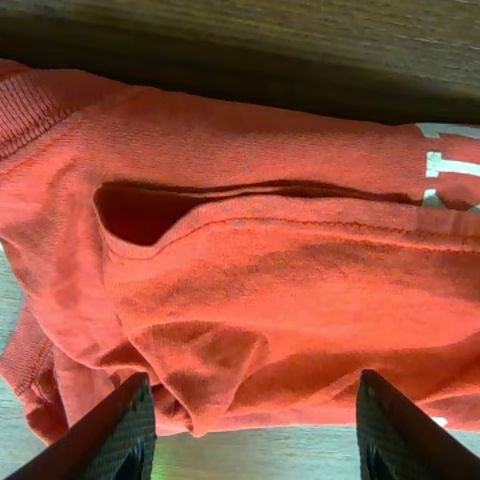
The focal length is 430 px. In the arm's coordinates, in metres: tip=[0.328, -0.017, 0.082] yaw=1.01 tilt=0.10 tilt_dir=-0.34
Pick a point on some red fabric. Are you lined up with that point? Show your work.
Red fabric: pixel (252, 255)
Going straight down, the gripper lands at: (253, 253)
Error right in the image ≈ 0.000 m
Error up in the image ≈ -0.001 m
Image right, in the arm's axes = (cos(yaw), sin(yaw)) = (cos(1.01), sin(1.01)) = (0.532, 0.847)
Image up, in the arm's axes = (-sin(yaw), cos(yaw)) = (-0.847, 0.532)
Move = error right · image right + error up · image up = 0.000 · (0.532, 0.847) + (-0.001) · (-0.847, 0.532) = (0.001, -0.001) m
Target = tip + move = (0.328, -0.017) + (0.001, -0.001) = (0.329, -0.018) m
Distance to move = √(0.001² + (-0.001)²) = 0.001 m
Lined up (within 0.02 m)? 0.001 < 0.02, so yes
